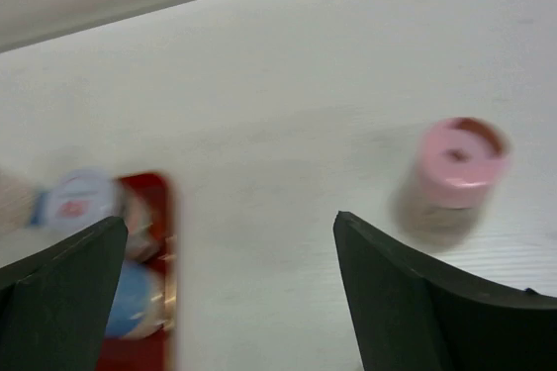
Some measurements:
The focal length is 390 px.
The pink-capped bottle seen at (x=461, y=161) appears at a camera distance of 22.7 centimetres.
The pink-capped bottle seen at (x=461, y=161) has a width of 4.5 centimetres.
